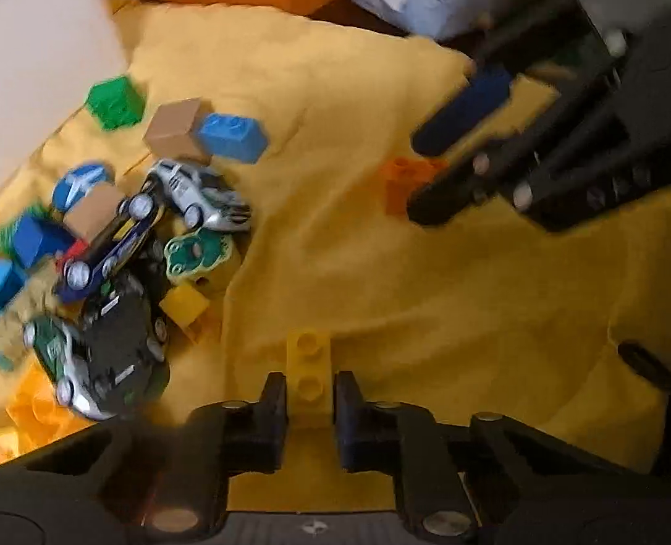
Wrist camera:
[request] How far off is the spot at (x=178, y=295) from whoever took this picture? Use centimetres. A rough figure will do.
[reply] 17 centimetres.
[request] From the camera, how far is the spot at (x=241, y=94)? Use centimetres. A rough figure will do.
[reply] 26 centimetres.
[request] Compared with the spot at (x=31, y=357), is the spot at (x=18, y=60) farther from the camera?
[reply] Yep.
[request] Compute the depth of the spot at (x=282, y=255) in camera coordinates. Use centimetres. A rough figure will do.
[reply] 19 centimetres.
